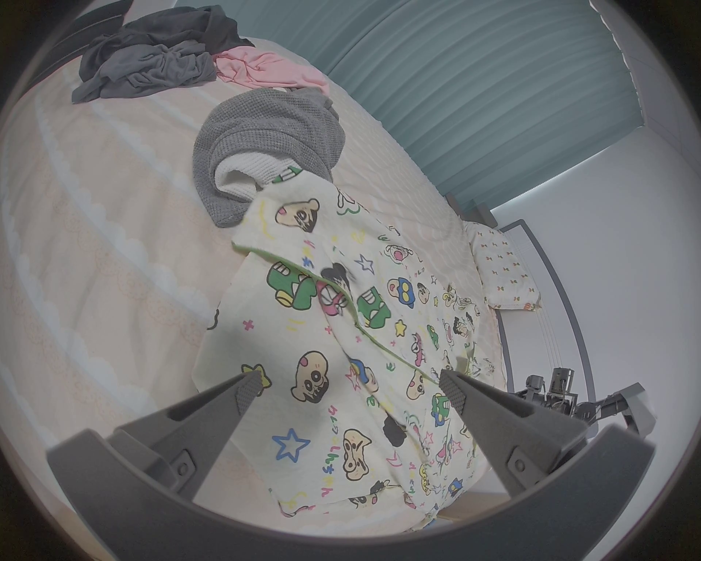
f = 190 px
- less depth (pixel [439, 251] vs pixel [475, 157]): Pixel [439, 251].
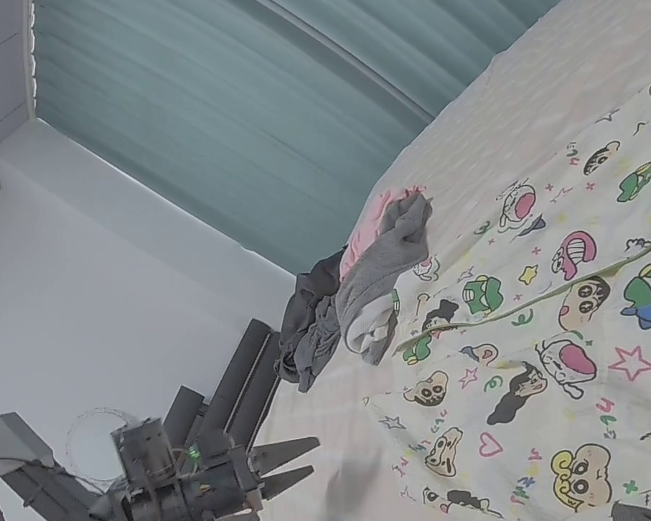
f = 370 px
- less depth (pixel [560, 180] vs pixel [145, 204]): Pixel [560, 180].
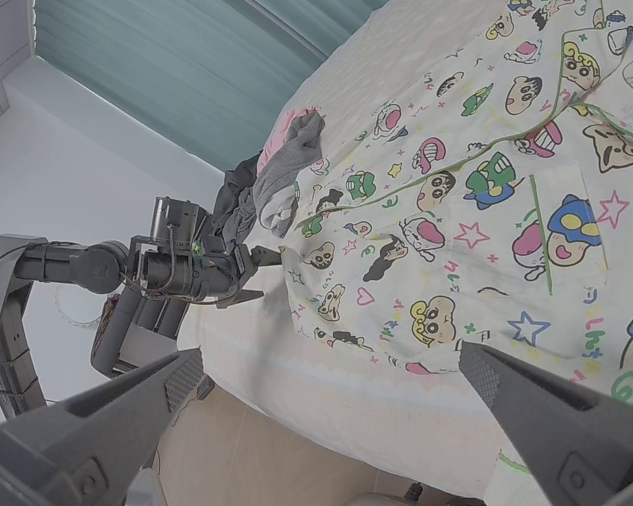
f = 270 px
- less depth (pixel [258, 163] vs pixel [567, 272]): Pixel [567, 272].
